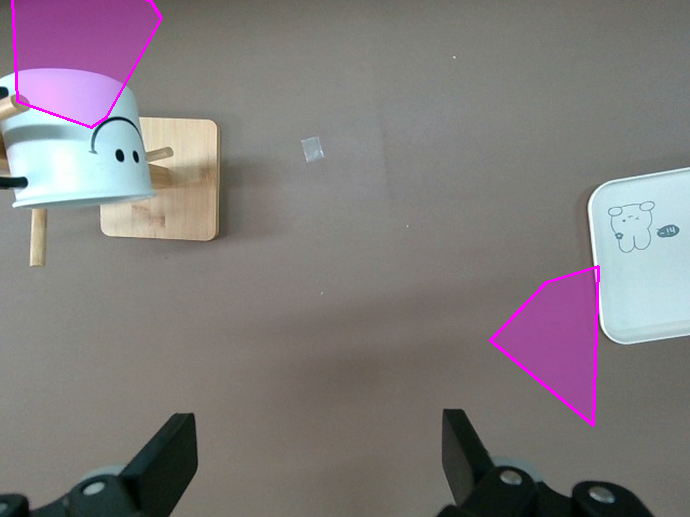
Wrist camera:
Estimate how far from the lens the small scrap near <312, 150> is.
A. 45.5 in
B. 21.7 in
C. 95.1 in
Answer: B. 21.7 in
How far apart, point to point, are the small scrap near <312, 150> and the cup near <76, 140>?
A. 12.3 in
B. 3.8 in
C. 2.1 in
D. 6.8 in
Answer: A. 12.3 in
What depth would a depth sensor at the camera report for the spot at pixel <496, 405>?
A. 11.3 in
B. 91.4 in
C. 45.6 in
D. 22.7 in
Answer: D. 22.7 in
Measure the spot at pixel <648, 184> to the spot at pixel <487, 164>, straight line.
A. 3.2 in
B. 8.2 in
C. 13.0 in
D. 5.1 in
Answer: B. 8.2 in
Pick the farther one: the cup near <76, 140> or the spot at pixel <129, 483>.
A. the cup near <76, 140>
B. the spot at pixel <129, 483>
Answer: A. the cup near <76, 140>
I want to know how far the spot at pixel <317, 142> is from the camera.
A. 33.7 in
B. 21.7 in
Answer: B. 21.7 in
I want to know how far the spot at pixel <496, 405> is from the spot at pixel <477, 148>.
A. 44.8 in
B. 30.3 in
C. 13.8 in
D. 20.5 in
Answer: C. 13.8 in
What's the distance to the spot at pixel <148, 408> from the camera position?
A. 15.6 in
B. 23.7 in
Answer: B. 23.7 in
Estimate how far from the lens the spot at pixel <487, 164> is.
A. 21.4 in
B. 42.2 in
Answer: A. 21.4 in
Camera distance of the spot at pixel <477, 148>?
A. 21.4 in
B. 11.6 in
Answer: A. 21.4 in
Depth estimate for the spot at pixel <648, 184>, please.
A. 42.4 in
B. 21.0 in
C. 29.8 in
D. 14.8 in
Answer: B. 21.0 in
